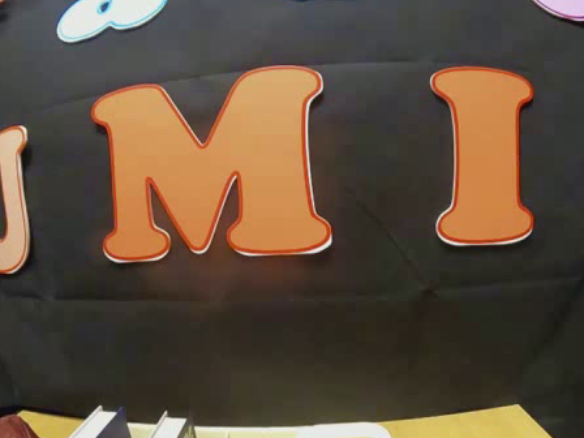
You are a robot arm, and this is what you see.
The spot at pixel (x=312, y=33) has a depth from the camera of 56.8 centimeters.
The black cloth wall @ (x=580, y=322) is at a depth of 57.4 centimeters.
From the lens, the spot at pixel (x=295, y=343) is about 62.9 centimeters away.
The estimated depth of the spot at pixel (x=210, y=260) from the camera is 61.6 centimeters.
The camera is separated from the spot at pixel (x=258, y=381) by 64.5 centimeters.
Measured point to point, the black cloth wall @ (x=580, y=322) and the spot at pixel (x=215, y=393) are 65.9 centimeters apart.
The Euclidean distance from the spot at pixel (x=131, y=385) to the spot at pixel (x=555, y=342) measures 77.5 centimeters.
The distance between the camera and the spot at pixel (x=215, y=393) comes out to 65.6 centimeters.
